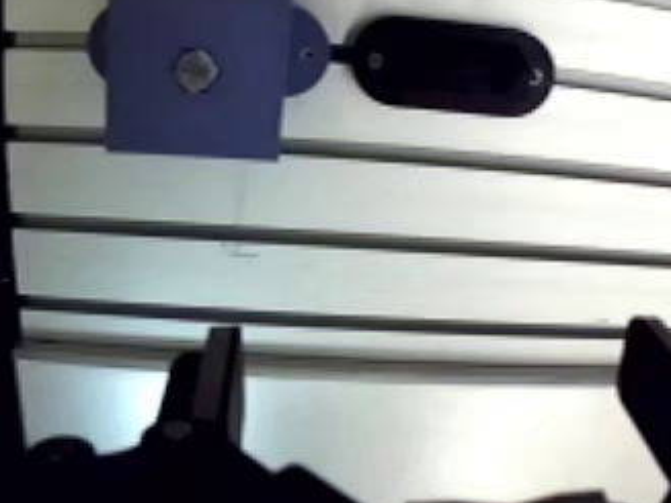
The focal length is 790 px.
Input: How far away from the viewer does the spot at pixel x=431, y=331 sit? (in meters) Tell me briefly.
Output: Depth: 0.453 metres.
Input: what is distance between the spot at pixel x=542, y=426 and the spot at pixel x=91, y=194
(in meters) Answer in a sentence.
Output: They're about 0.304 metres apart.
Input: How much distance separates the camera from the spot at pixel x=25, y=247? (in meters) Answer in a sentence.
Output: The camera is 0.414 metres from the spot at pixel x=25, y=247.
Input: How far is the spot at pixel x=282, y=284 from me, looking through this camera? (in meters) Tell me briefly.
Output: Depth: 0.433 metres.
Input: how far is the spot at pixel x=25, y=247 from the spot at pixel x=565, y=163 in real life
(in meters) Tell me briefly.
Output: Straight line: 0.302 metres.
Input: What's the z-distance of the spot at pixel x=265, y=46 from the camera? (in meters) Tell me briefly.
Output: Somewhere near 0.311 metres.
